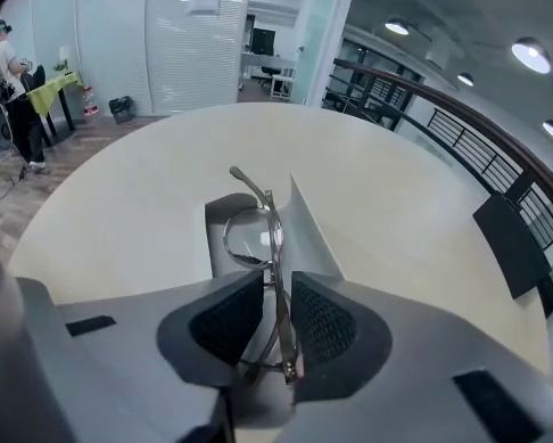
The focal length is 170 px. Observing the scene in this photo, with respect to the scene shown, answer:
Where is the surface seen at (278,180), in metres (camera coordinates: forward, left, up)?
(0.222, -0.002, 0.054)

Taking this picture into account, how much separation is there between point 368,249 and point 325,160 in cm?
16.7

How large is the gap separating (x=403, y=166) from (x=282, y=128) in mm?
281

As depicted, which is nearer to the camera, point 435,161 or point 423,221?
point 423,221

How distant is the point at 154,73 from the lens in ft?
4.24

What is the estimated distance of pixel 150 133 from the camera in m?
0.24

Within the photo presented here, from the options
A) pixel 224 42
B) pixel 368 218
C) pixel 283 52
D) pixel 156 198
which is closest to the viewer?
pixel 156 198

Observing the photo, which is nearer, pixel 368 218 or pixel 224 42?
pixel 368 218

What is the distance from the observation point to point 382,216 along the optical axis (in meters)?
0.21

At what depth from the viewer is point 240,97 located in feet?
8.50

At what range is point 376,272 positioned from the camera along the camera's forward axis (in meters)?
0.16

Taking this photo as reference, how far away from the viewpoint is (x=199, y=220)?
0.544 ft

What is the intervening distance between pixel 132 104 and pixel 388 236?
2813 millimetres

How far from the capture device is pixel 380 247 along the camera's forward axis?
0.18 m

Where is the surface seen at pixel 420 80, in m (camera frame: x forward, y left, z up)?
(3.357, -4.739, 4.338)

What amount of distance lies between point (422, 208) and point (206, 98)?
2.32m

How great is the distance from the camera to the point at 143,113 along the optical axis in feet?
5.41
